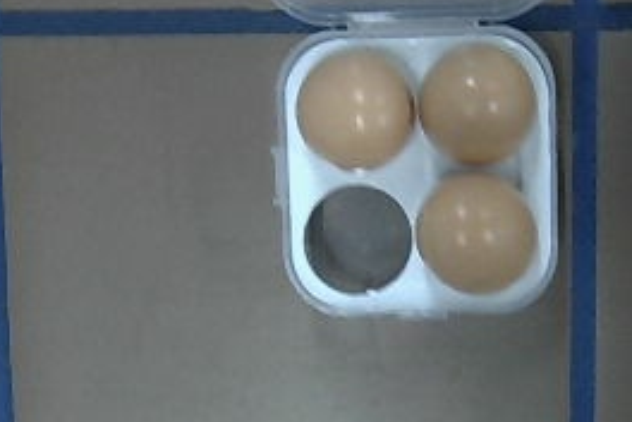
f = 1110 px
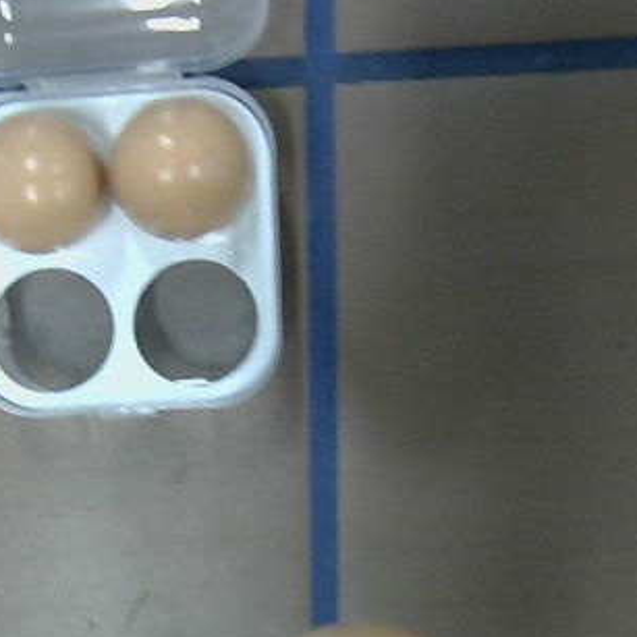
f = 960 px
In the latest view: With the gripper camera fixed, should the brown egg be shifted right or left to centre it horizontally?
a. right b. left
a
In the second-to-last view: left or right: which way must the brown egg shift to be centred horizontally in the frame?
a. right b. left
b
